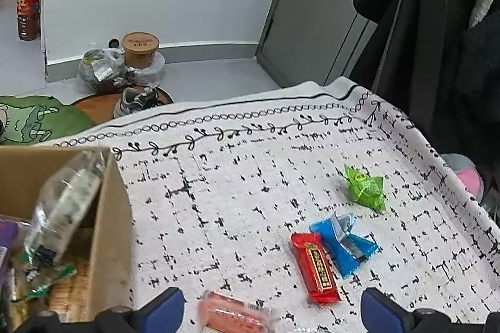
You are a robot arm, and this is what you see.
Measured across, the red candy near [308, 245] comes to 2.5cm.
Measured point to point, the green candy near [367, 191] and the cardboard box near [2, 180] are 34.6cm apart.
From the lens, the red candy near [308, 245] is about 30.9cm away.
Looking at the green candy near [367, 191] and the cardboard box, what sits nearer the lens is the cardboard box.
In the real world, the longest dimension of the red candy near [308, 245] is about 6.8cm.
